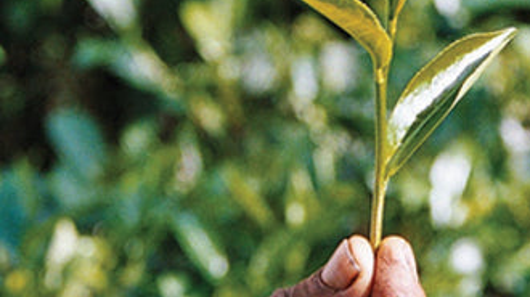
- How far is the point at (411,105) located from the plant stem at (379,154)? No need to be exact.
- 2 cm
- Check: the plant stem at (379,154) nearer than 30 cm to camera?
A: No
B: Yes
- A
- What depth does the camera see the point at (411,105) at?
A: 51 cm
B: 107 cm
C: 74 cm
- A
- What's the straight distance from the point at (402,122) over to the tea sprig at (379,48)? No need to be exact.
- 3 cm
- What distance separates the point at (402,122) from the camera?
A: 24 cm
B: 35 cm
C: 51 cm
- C
